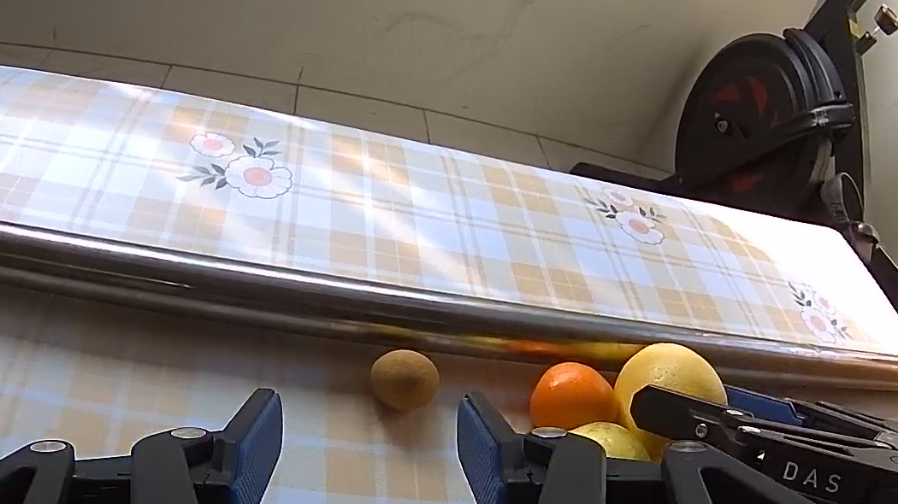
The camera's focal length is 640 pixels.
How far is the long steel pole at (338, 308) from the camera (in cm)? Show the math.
Physical span: about 2.6 cm
Opposite edges: (334, 337), (343, 278)
Apparent span = sqrt((343 - 334)^2 + (337 - 278)^2) = 60 px
Distance = focal length * physical span / apparent span = 640 * 2.6 / 60 = 27.7 cm
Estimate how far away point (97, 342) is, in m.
0.25
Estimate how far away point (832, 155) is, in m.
0.95
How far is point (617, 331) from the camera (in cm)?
29.8
